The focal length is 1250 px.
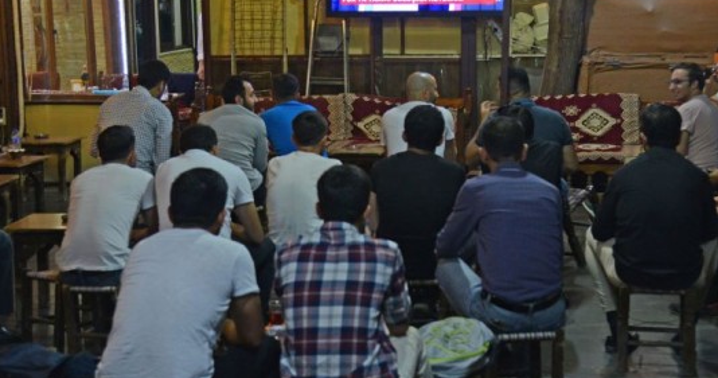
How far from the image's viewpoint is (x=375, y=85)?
12412mm

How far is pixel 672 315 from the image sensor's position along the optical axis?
24.6ft

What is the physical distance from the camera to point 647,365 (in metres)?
6.53

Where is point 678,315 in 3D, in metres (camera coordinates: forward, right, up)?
(7.47, 1.90, -0.75)

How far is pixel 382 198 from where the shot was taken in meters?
6.26

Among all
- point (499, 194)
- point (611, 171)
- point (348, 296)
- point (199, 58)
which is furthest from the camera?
point (199, 58)

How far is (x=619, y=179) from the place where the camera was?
617 centimetres

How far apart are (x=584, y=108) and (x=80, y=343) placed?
5957 mm

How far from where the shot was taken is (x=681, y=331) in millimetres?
6348

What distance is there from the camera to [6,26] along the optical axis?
12.7 metres

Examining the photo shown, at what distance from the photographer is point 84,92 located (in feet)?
42.7

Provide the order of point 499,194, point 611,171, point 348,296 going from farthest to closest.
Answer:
point 611,171, point 499,194, point 348,296

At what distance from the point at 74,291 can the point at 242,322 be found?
7.01 ft

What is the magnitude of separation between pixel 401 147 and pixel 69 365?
12.9 feet

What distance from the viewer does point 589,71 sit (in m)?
11.9

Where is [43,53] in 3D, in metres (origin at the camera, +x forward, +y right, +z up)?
(13.36, -3.36, 1.45)

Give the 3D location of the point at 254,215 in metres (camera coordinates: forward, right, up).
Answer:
(6.23, -0.52, -0.13)

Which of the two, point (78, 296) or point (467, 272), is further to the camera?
point (78, 296)

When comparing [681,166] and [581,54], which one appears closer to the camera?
[681,166]

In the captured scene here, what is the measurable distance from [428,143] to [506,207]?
1015 millimetres

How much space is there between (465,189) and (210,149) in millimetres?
1559

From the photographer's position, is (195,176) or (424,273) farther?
(424,273)

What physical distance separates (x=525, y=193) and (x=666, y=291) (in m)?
1.25
